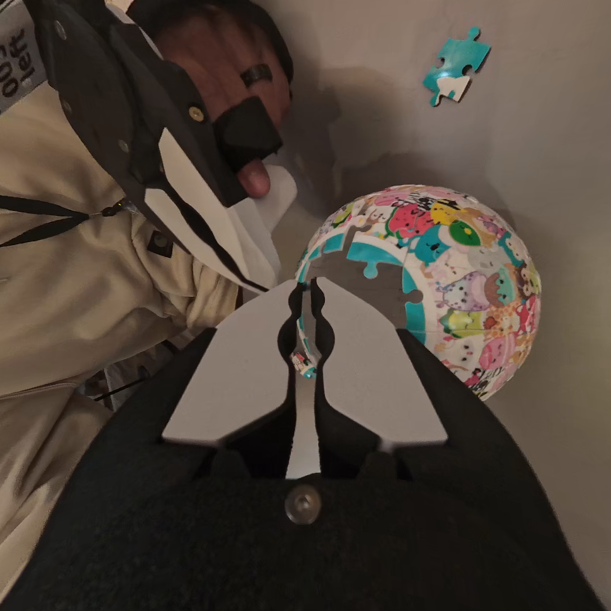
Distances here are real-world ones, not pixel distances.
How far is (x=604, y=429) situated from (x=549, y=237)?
0.422ft

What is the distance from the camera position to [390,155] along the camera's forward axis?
21.9 cm

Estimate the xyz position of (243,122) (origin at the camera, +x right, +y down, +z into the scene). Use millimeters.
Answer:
(-28, -84, 132)

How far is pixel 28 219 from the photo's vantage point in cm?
29.8

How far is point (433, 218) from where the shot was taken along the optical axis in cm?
11.7

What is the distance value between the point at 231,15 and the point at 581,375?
11.53 inches

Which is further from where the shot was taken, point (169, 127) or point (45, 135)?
point (45, 135)

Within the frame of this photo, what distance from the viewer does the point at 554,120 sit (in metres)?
0.160

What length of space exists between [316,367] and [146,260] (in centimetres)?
34.0

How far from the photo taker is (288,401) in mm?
71

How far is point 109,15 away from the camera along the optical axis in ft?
0.375

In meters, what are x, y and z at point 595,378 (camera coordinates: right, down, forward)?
(0.182, 0.046, 0.181)

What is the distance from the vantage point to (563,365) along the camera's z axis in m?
0.189

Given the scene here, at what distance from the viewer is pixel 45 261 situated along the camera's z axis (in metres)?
0.315

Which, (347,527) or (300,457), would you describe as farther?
(300,457)

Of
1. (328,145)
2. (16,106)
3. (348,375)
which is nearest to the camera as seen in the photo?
(348,375)

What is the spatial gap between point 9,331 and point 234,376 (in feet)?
1.190

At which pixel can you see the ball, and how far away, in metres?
(448, 286), 0.109 metres
